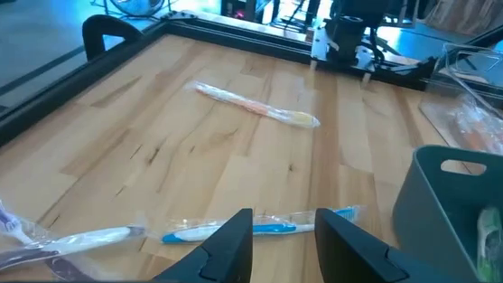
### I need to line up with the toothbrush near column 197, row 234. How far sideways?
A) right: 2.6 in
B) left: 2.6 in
B

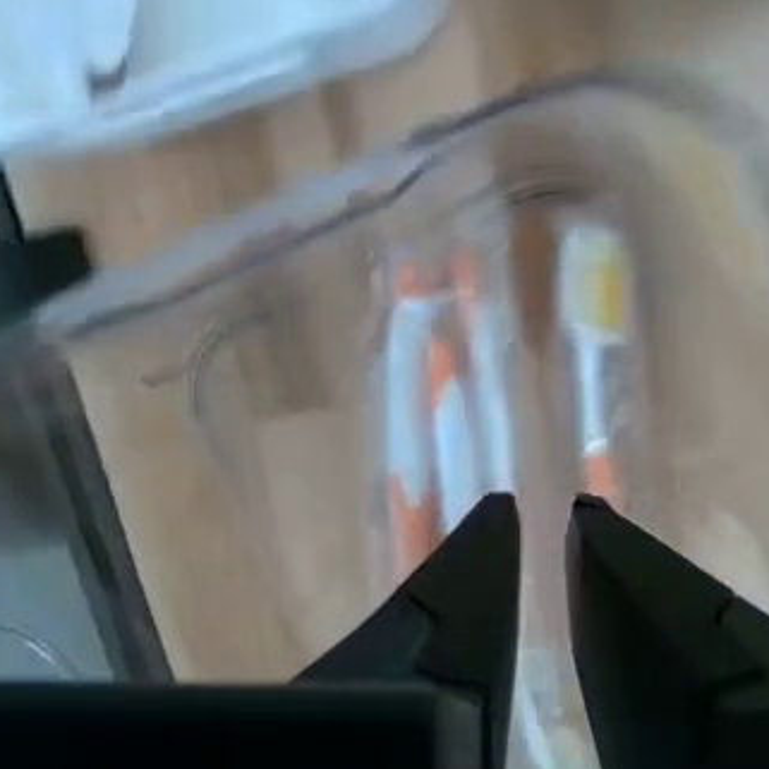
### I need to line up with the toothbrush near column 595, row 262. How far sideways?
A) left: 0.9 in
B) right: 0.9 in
B

